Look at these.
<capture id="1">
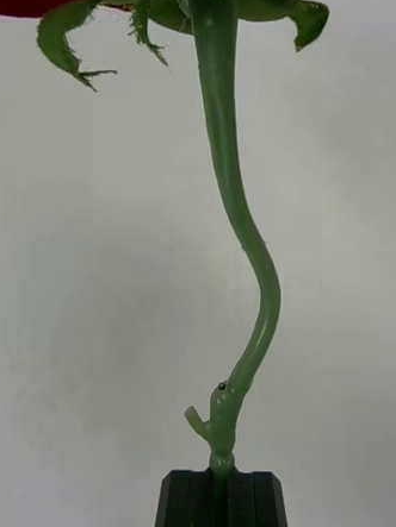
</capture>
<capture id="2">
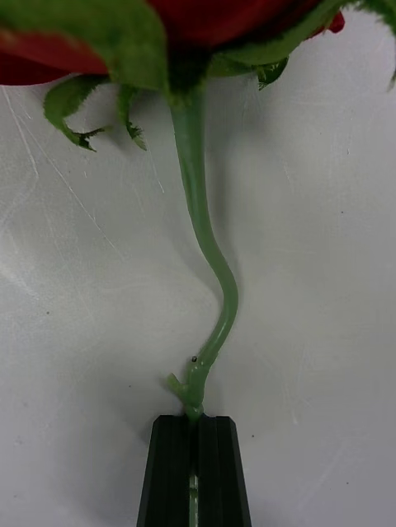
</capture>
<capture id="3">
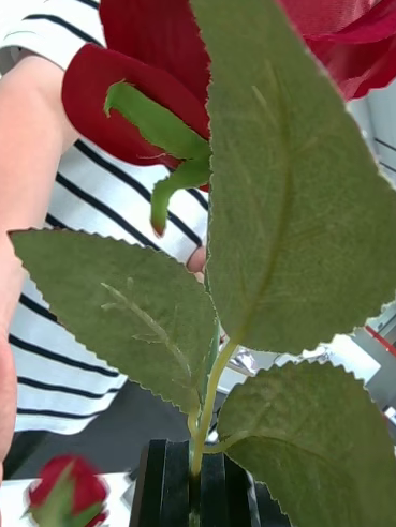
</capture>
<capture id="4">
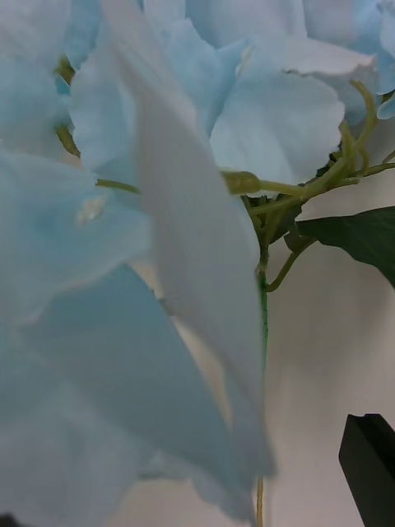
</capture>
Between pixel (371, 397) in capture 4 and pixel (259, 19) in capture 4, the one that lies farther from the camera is pixel (371, 397) in capture 4.
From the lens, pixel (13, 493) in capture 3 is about 0.592 m away.
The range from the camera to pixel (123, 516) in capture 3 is 0.734 m.
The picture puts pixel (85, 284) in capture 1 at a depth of 0.226 m.
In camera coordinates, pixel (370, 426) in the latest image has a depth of 0.085 m.
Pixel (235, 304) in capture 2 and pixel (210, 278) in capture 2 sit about 0.011 m from each other.
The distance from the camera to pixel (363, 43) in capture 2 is 0.090 m.
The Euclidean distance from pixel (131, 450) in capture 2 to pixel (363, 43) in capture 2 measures 0.139 m.
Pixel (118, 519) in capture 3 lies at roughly 0.718 m from the camera.
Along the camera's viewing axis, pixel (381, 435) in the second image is 0.112 m out.
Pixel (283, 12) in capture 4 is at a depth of 0.066 m.
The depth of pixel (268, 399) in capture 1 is 0.214 m.
